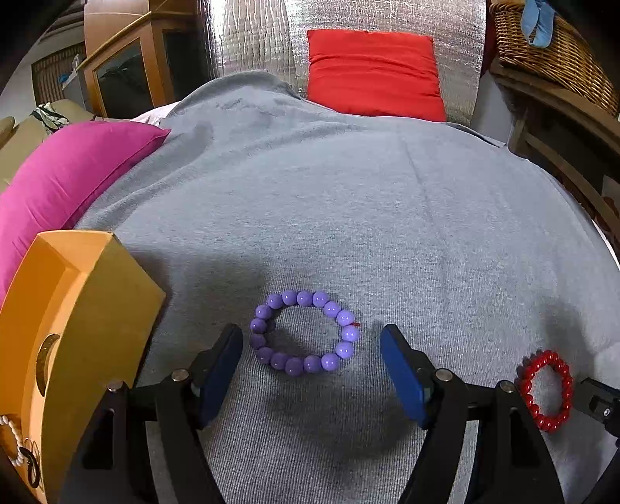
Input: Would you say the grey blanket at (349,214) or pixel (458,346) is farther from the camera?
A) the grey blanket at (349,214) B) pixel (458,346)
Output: A
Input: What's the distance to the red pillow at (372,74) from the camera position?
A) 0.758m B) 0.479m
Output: B
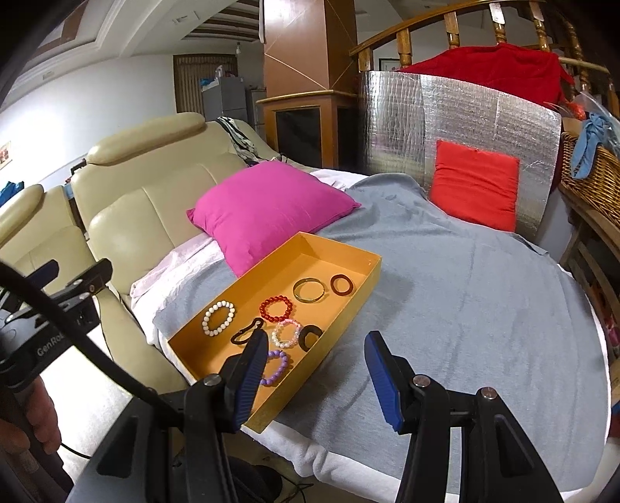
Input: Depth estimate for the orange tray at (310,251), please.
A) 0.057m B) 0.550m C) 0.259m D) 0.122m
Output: B
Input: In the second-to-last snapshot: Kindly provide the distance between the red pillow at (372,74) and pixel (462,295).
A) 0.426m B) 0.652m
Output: B
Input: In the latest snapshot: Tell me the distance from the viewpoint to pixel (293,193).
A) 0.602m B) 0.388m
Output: A
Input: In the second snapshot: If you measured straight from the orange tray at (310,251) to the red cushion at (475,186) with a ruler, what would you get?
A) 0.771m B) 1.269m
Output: A
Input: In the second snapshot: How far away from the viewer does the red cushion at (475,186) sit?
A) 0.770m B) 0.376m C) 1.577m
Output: A
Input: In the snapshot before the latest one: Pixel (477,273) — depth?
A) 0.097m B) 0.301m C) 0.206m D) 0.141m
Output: D
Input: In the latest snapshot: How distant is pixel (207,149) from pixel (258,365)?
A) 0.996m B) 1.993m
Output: A
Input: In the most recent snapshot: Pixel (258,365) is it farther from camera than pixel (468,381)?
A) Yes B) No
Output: B
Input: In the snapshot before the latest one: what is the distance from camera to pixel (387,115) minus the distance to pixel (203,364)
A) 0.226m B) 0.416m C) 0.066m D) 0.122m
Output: B
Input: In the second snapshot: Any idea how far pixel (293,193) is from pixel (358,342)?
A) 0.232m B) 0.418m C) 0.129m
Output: B
